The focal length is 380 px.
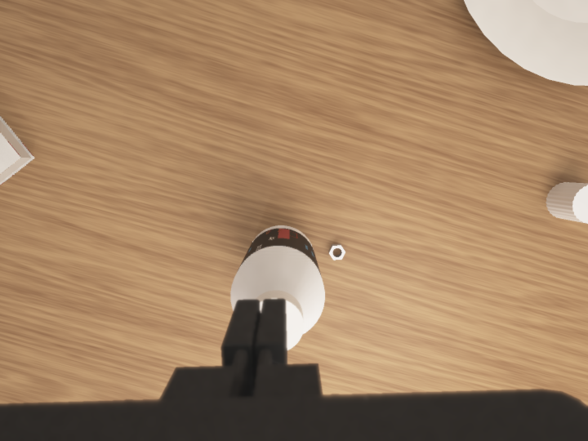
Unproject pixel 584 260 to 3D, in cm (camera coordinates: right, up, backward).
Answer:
(26.5, -3.7, -34.4)

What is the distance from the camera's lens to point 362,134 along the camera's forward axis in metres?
0.326

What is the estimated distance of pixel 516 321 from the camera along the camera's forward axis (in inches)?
13.85

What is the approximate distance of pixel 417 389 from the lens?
361 mm

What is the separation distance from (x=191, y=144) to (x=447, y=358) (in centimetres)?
30.6

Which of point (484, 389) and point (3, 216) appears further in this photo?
point (484, 389)

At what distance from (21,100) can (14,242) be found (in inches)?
4.88

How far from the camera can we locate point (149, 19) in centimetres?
31.1

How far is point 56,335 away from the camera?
349mm

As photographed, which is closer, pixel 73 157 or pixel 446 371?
pixel 73 157

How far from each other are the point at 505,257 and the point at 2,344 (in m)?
0.471

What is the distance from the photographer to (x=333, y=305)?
34.8cm

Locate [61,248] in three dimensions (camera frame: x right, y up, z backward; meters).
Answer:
(-0.208, -0.025, -0.337)

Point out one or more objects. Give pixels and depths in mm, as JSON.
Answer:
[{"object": "cap", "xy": [569, 202], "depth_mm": 308}, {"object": "nut", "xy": [338, 256], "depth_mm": 335}, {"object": "bottle", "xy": [282, 278], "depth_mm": 218}]

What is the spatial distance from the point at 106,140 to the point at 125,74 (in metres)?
0.057

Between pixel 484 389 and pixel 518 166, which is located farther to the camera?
pixel 484 389

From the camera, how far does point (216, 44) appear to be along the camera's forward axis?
314mm

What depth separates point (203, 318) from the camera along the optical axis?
1.142 ft
